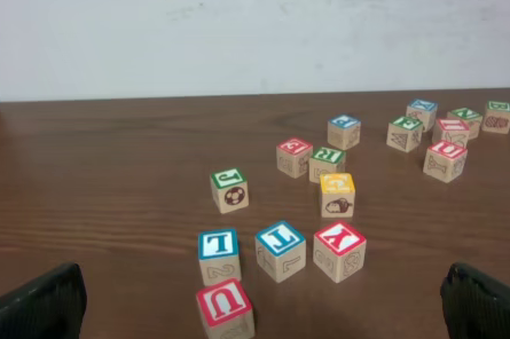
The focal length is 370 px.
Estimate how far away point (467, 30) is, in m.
0.547
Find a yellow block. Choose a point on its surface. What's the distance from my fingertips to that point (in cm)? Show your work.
Where the fingertips would meet: at (256, 285), depth ~ 9.5 cm
Yellow block: at (338, 183), depth ~ 35.0 cm
Ahead = object depth - fingertip depth = 35.0 - 9.5 = 25.5 cm
Right of the fingertips ~ 7.4 cm
Down from the fingertips ~ -0.5 cm
Total distance = sqrt(ahead**2 + right**2 + down**2) = sqrt(25.5**2 + 7.4**2 + (-0.5)**2) = 26.6 cm
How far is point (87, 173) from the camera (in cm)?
44.5
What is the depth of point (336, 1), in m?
0.541
